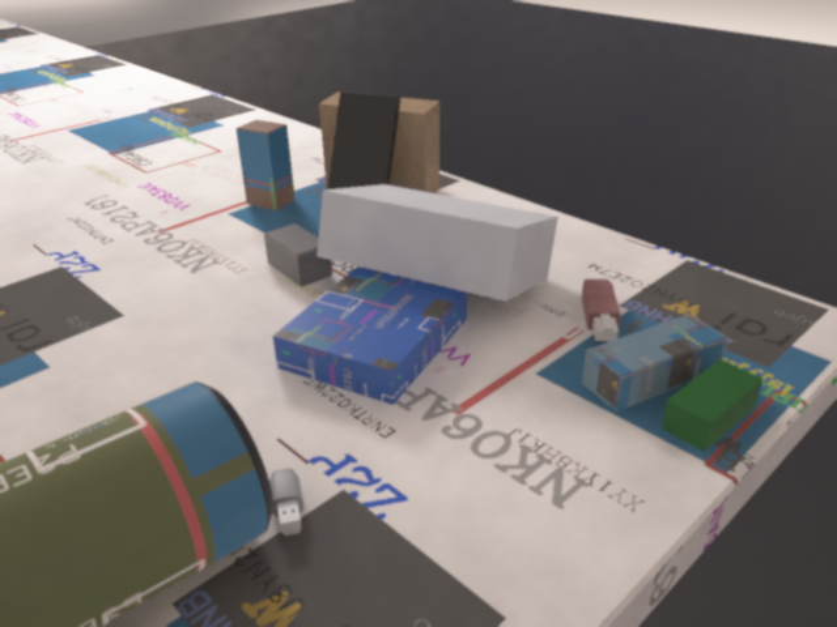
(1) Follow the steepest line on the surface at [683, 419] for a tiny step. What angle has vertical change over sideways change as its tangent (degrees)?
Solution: 90 degrees
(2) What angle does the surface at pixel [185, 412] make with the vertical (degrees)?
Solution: 84 degrees
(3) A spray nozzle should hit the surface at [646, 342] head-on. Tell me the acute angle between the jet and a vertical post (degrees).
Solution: 0 degrees
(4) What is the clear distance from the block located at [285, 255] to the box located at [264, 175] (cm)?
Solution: 7.8 cm
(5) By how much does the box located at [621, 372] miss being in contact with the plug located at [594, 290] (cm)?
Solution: 1.9 cm
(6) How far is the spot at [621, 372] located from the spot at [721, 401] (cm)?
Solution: 4.6 cm
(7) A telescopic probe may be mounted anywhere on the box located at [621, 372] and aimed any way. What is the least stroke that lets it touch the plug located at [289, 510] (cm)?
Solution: 15.5 cm
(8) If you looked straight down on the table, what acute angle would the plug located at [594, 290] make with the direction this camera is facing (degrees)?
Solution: 6 degrees
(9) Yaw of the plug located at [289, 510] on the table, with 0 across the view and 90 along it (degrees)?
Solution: 75 degrees
